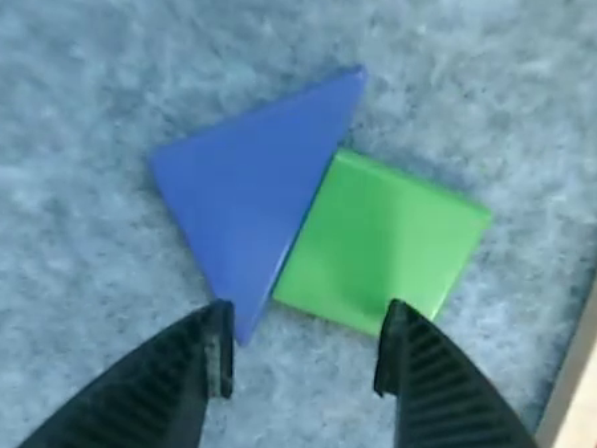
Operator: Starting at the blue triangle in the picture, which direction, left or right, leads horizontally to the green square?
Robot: right
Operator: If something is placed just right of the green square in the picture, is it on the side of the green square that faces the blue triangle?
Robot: no
